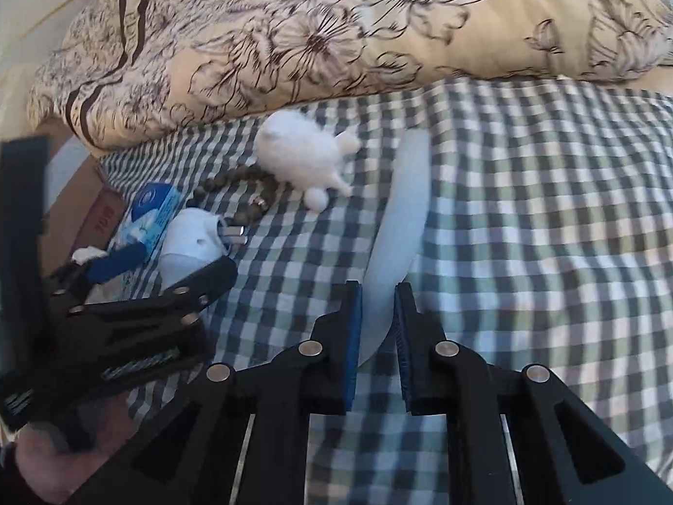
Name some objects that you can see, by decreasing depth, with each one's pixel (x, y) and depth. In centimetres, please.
1. blue tissue pack: [151, 210]; 21.3 cm
2. dark bead bracelet: [251, 208]; 20.9 cm
3. white plush toy: [289, 145]; 18.6 cm

